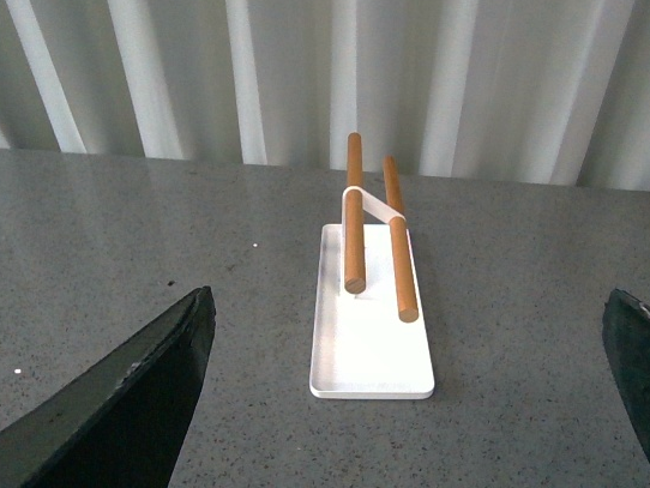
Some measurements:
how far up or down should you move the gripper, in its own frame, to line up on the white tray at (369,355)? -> Down by 0.266 meters
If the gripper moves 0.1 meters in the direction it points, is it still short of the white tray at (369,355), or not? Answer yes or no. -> Yes
